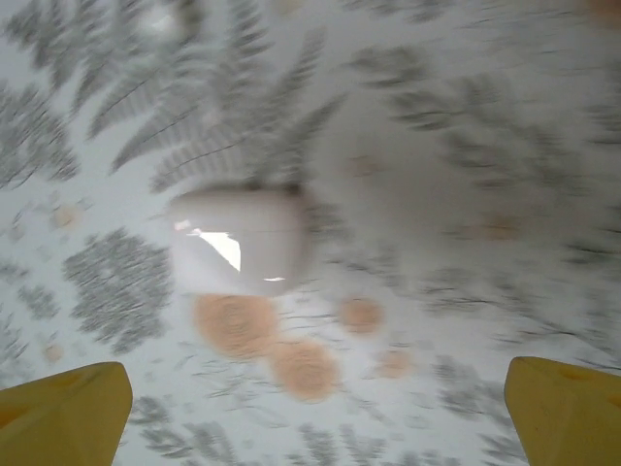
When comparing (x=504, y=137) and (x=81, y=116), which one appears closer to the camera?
(x=504, y=137)

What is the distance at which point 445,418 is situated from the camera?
0.564ft

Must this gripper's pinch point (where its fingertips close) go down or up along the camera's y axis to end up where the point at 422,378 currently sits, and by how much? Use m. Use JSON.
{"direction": "down", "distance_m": 0.030}

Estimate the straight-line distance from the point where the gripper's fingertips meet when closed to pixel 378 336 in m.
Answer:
0.083

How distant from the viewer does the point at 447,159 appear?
0.511 ft

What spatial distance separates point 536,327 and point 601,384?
0.314 feet

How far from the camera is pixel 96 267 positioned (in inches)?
7.24

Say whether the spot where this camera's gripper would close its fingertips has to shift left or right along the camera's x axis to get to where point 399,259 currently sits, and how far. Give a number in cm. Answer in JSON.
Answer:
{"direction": "right", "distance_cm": 3.6}

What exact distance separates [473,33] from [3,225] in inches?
9.21

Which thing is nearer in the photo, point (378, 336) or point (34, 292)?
point (378, 336)

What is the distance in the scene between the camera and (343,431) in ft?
0.589

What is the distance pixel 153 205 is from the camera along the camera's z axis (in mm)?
175

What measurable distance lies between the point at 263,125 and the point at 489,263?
0.370 ft

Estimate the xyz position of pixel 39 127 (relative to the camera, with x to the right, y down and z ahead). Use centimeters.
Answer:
(-13.0, -5.0, 17.7)

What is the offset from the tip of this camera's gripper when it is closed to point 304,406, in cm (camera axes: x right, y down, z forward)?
(-0.6, 4.7, 8.7)

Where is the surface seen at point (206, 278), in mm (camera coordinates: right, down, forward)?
(-50, 21, 177)

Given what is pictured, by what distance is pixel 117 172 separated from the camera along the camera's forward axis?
0.574 feet

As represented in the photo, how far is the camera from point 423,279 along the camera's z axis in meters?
0.164

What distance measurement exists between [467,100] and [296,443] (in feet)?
0.570

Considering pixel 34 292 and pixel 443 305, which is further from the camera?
pixel 34 292

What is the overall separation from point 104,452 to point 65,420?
1.8 centimetres

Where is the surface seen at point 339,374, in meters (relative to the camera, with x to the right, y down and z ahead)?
(0.012, 0.066, 0.175)

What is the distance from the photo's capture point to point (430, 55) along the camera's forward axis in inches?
5.93

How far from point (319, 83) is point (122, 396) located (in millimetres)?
131

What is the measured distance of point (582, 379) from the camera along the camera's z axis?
77mm
